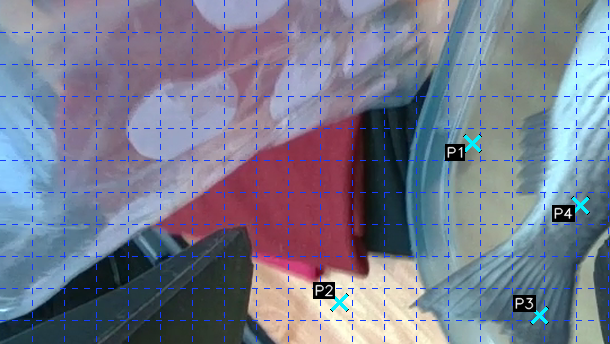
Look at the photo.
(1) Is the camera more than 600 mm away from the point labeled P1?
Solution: no
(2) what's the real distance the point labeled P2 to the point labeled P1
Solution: 144 mm
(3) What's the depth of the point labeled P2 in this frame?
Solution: 421 mm
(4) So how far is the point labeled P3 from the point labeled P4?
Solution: 42 mm
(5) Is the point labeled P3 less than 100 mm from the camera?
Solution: no
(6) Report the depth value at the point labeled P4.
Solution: 221 mm
